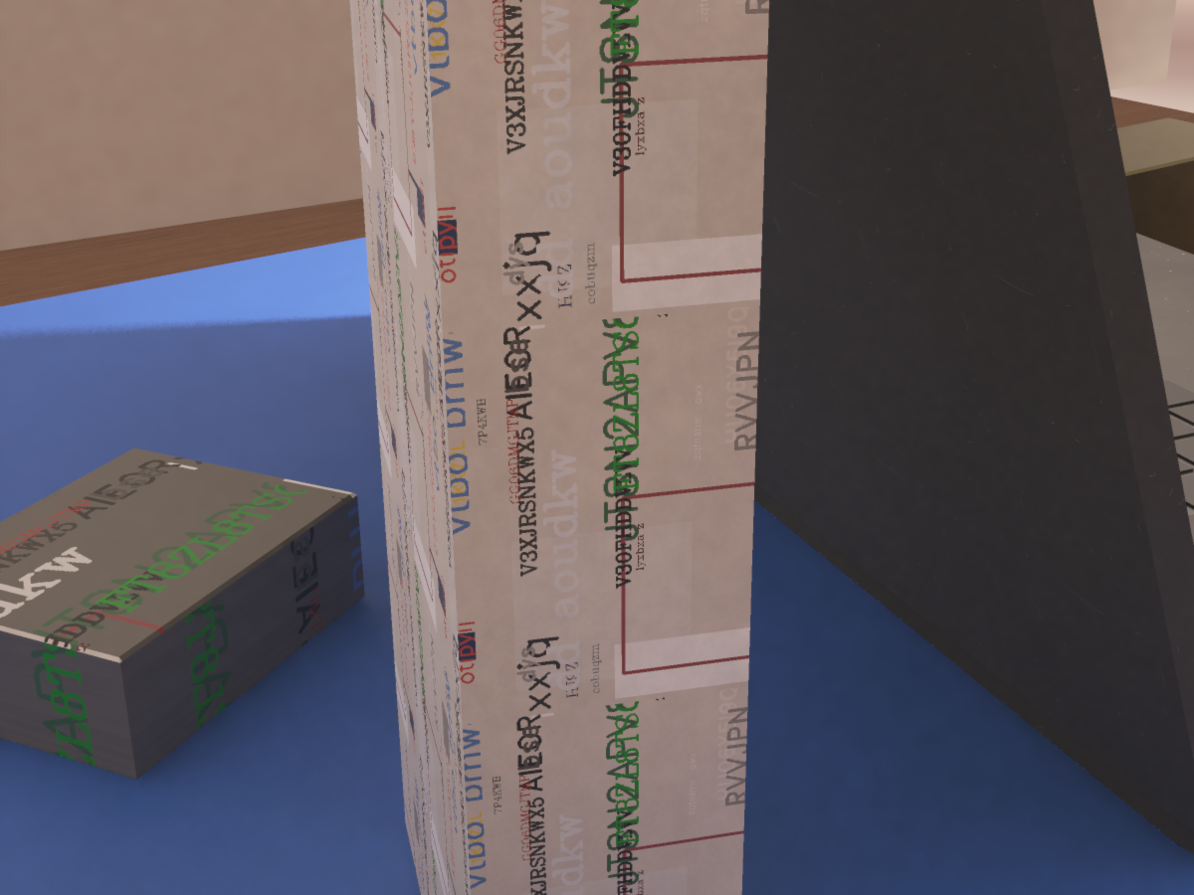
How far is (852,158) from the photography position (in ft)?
0.974

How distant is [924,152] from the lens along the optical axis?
271 millimetres

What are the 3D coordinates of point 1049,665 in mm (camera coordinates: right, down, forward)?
(90, 43, 330)

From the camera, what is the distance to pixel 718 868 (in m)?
0.227

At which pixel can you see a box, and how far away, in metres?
(161, 601), 0.348 metres

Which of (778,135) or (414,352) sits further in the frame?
(778,135)

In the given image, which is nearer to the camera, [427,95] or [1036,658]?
[427,95]

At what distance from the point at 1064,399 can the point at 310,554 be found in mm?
184

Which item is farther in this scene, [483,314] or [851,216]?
[851,216]

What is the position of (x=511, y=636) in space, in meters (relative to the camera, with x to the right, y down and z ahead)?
(-0.011, 0.023, 0.205)

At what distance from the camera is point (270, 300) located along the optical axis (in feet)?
2.039

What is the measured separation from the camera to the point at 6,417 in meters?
0.519

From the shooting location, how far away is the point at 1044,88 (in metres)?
0.231

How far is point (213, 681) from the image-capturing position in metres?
0.356

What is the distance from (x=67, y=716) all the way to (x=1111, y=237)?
0.225 meters

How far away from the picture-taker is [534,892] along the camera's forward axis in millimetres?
221

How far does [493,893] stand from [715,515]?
0.196ft

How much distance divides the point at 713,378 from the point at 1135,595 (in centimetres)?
11.8
